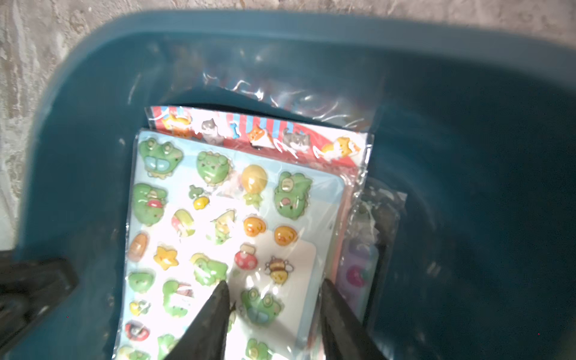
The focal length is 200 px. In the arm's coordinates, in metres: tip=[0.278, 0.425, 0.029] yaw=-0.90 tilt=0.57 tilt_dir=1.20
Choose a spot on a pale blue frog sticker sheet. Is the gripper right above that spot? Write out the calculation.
Pale blue frog sticker sheet: pixel (218, 218)
Where the gripper would land: (278, 292)
Gap right in the image ≈ -0.025 m
Gap up in the image ≈ 0.034 m
Image right, in the arm's axes = (cos(yaw), sin(yaw)) = (cos(-0.90), sin(-0.90)) = (0.622, -0.783)
Image up, in the arm's axes = (-sin(yaw), cos(yaw)) = (0.783, 0.622)
Move = gap right · image right + gap up · image up = -0.025 · (0.622, -0.783) + 0.034 · (0.783, 0.622) = (0.011, 0.041) m
Target = tip + move = (0.278, 0.425) + (0.011, 0.041) = (0.289, 0.466) m
Length of the move = √(0.011² + 0.041²) = 0.042 m
Lined up (within 0.02 m)? 0.042 ≥ 0.02, so no
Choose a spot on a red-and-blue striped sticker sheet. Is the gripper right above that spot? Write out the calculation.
Red-and-blue striped sticker sheet: pixel (265, 130)
Where the gripper would land: (278, 292)
Gap right in the image ≈ -0.002 m
Gap up in the image ≈ 0.069 m
Image right, in the arm's axes = (cos(yaw), sin(yaw)) = (cos(-0.90), sin(-0.90)) = (0.622, -0.783)
Image up, in the arm's axes = (-sin(yaw), cos(yaw)) = (0.783, 0.622)
Move = gap right · image right + gap up · image up = -0.002 · (0.622, -0.783) + 0.069 · (0.783, 0.622) = (0.053, 0.044) m
Target = tip + move = (0.278, 0.425) + (0.053, 0.044) = (0.331, 0.469) m
Length of the move = √(0.053² + 0.044²) = 0.069 m
Lined up (within 0.02 m)? 0.069 ≥ 0.02, so no
